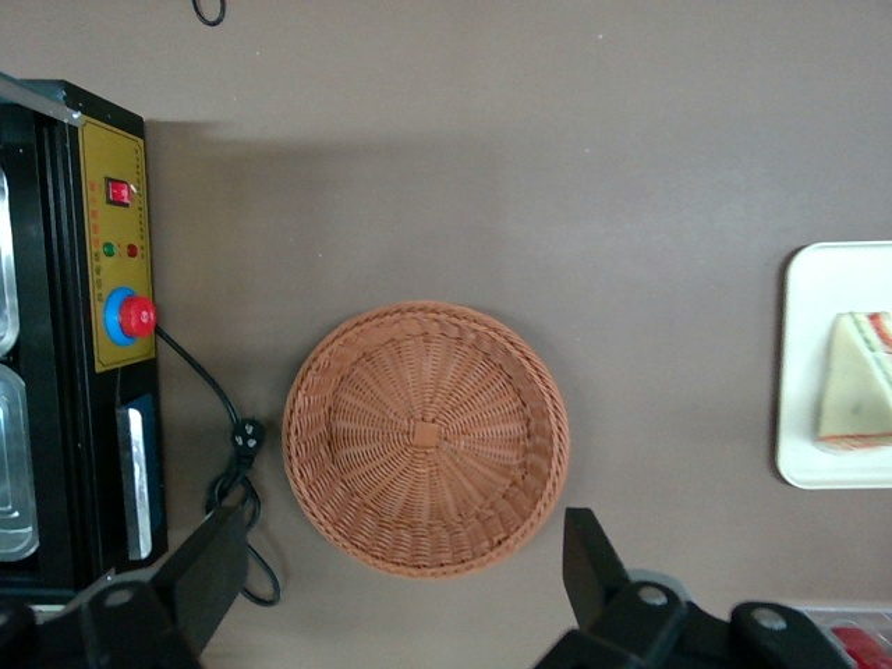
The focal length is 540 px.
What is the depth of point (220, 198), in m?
0.582
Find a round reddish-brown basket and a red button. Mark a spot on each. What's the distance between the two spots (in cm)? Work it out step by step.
Round reddish-brown basket: pixel (425, 435), depth: about 58.8 cm
Red button: pixel (137, 317), depth: about 53.2 cm
Difference across the image: about 31.0 cm
Depth difference = 58.8 - 53.2 = 5.6 cm
Straight-line distance = sqrt(difference across the image^2 + depth difference^2) = sqrt(31.0^2 + 5.6^2) = 31.5 cm
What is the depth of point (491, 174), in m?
0.567
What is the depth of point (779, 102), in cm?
54.5
